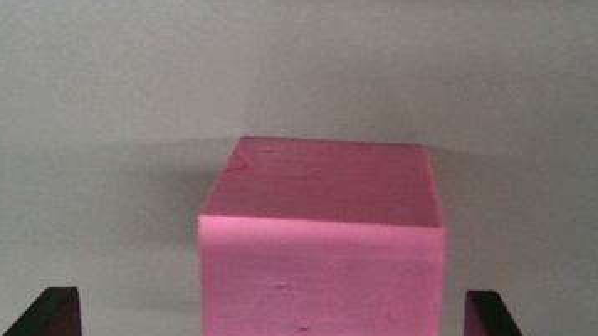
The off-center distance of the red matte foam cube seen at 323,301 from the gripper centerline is 1.3 centimetres right.
